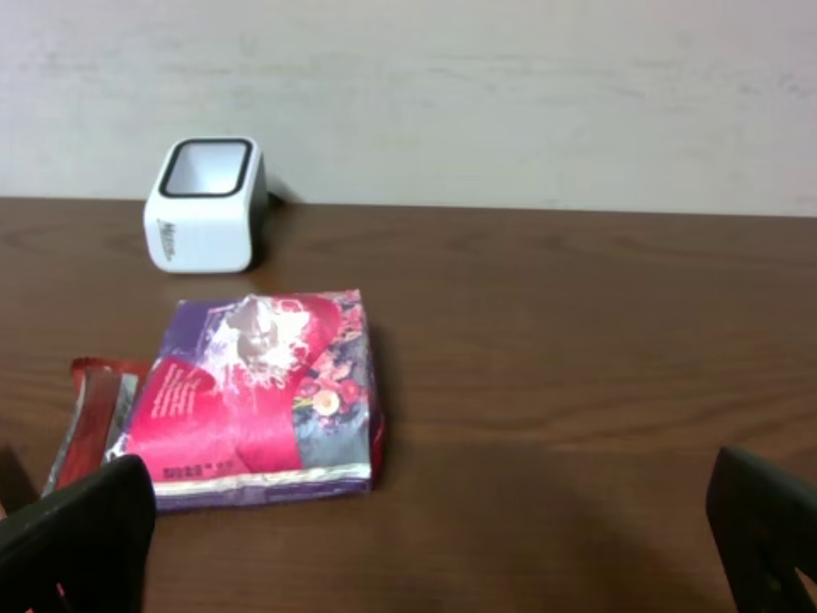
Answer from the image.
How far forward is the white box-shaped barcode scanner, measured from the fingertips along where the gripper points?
0.382 m.
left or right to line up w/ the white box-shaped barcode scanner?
Left.
